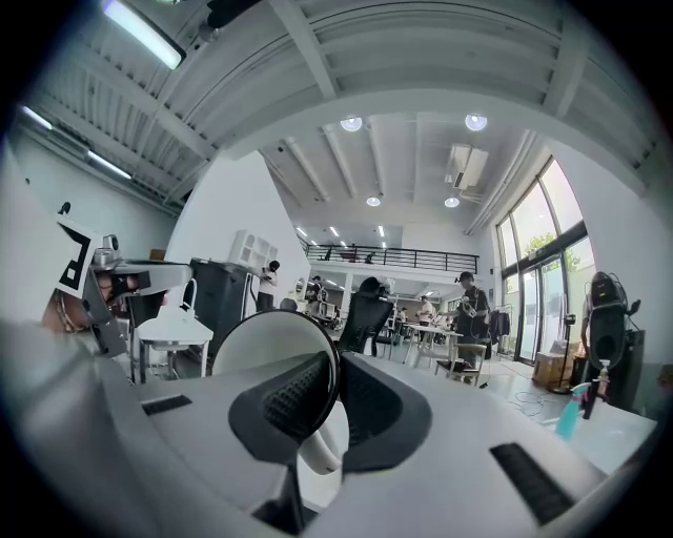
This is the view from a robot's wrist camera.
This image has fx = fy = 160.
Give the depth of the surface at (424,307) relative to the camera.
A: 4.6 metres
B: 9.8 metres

A

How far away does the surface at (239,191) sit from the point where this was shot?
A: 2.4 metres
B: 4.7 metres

A

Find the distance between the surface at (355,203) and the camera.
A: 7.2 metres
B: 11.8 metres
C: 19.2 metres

A

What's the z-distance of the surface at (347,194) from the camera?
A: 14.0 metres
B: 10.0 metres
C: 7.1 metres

C

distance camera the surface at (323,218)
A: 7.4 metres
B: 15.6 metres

A

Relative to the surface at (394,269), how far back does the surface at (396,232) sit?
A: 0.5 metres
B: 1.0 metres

B

